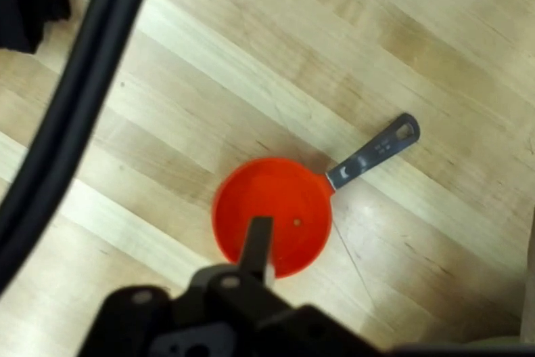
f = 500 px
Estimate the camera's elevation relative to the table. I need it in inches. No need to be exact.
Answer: 13
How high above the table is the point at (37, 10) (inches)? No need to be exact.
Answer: 1
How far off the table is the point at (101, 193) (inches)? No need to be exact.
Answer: 0
